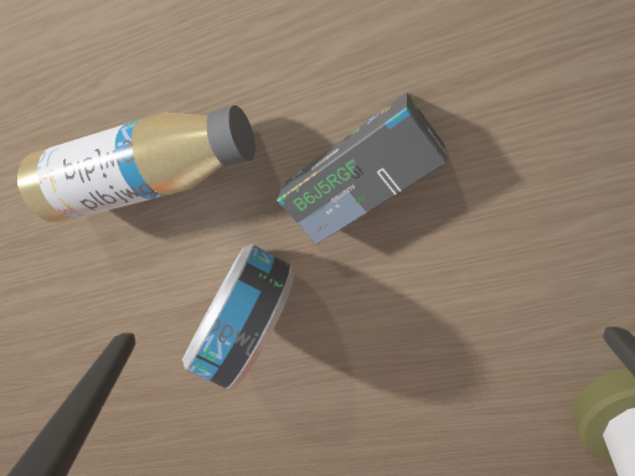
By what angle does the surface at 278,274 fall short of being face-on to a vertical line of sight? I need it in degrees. 88°
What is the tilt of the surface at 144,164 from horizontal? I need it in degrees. 10°
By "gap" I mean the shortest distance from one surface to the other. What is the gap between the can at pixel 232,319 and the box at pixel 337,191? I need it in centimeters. 2 centimetres
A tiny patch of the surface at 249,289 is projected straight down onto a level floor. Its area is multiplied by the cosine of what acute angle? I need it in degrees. 65°
